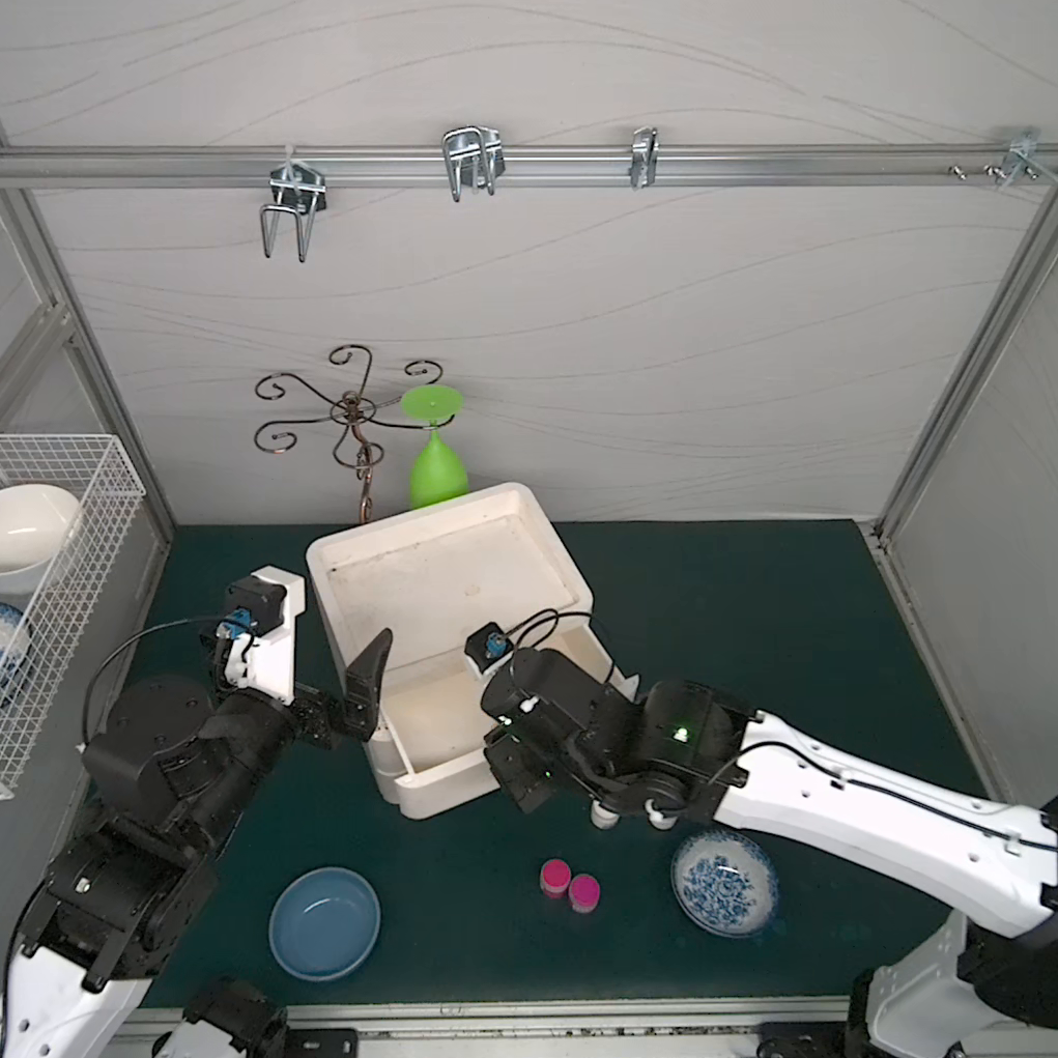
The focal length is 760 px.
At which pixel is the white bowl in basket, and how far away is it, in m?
(8, 538), 0.747 m
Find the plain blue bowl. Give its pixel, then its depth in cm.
(324, 923), 82.1 cm
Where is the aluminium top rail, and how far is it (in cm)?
(525, 165), 81.3 cm
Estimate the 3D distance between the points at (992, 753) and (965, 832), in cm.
72.8
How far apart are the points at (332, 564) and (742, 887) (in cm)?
58.9
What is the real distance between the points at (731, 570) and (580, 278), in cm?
50.3
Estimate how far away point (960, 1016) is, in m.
0.539
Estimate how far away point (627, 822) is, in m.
0.913
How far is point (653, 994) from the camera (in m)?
0.804
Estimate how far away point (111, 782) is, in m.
0.428
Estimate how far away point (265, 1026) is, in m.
0.651
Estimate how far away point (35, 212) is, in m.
0.870
